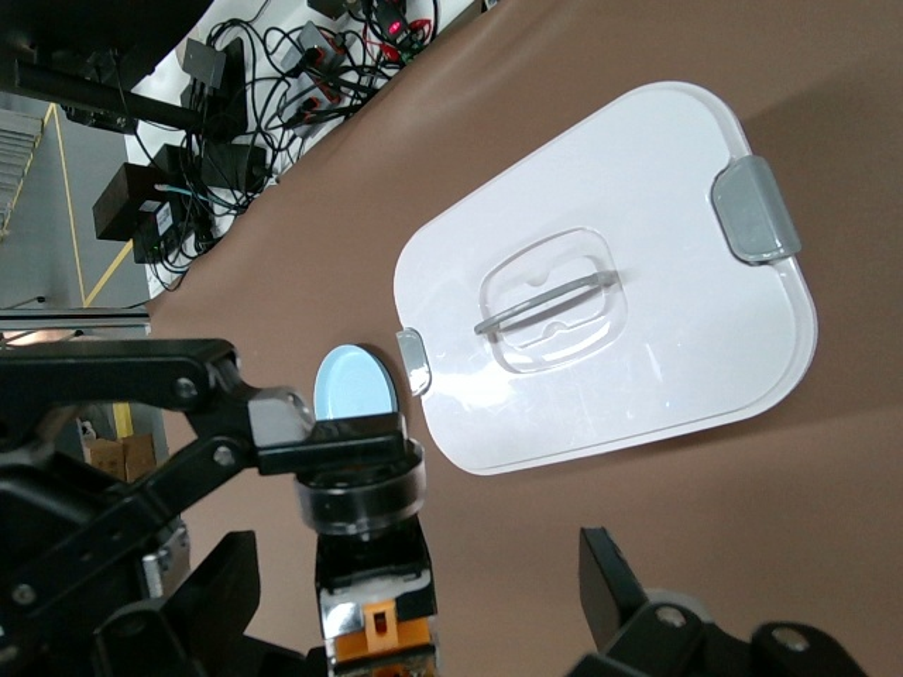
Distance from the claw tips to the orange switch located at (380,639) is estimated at 0.029 metres.
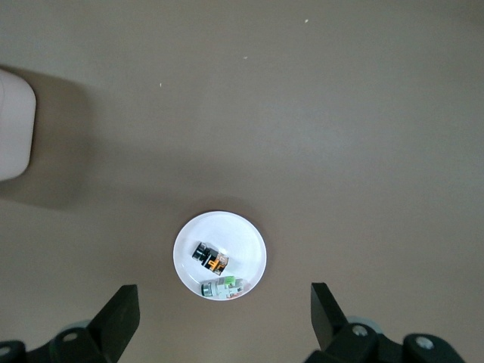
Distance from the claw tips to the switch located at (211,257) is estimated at 0.405 metres.
